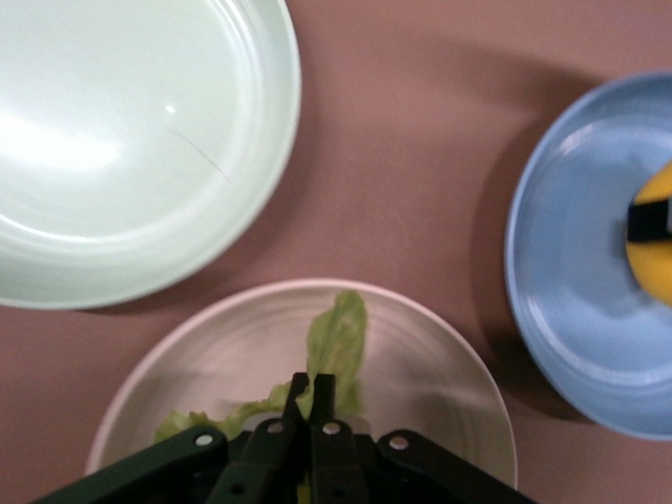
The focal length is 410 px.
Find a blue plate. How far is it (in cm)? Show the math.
Location: (595, 335)
Endpoints: (588, 92), (588, 416)
Size in the image = 416 - 92 = 324 px
True size ≈ 16.6 cm
Depth = focal length * true size / size in the image = 410 * 16.6 / 324 = 21.0 cm
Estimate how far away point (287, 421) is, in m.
0.12
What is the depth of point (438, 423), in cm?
21.1
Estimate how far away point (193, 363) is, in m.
0.19
